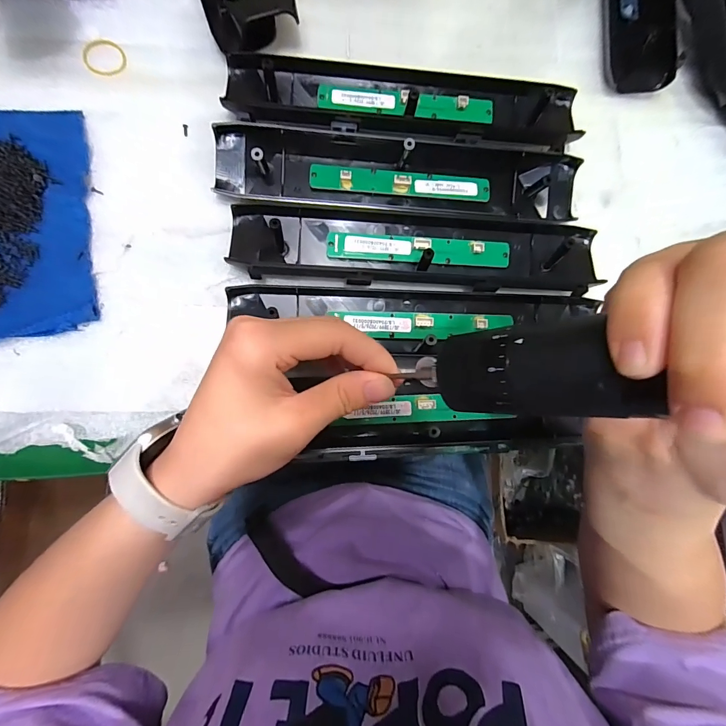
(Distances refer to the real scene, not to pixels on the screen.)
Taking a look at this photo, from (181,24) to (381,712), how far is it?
1.613ft

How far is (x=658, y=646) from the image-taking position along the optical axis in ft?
0.728

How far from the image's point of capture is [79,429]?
0.257 metres

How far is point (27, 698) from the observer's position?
0.213 m

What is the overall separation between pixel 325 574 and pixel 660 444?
0.286 metres

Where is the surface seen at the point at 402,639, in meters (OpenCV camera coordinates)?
(0.025, 0.177, 0.238)

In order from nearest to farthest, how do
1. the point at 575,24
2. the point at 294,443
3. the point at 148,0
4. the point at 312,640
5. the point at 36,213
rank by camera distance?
the point at 294,443, the point at 312,640, the point at 36,213, the point at 148,0, the point at 575,24

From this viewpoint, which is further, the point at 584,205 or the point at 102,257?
the point at 584,205

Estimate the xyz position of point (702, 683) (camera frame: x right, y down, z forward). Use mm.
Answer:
(185, 174, 202)

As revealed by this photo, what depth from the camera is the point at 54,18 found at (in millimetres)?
283

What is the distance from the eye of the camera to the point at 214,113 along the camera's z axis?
28.9cm

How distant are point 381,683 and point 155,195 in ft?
1.166

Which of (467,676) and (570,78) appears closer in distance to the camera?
(467,676)

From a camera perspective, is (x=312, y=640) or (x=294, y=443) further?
(x=312, y=640)

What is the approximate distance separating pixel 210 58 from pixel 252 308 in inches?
8.29

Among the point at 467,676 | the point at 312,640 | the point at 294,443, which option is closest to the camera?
the point at 294,443

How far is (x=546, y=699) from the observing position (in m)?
0.203

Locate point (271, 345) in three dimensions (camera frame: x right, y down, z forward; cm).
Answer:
(-4.0, -0.7, 16.2)

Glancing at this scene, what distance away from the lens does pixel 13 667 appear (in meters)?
0.215

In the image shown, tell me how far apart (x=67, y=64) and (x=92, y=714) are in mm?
440

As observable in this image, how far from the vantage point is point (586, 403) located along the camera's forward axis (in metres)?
0.117

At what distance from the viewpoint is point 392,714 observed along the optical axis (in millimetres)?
197

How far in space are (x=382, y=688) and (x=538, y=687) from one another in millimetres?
87
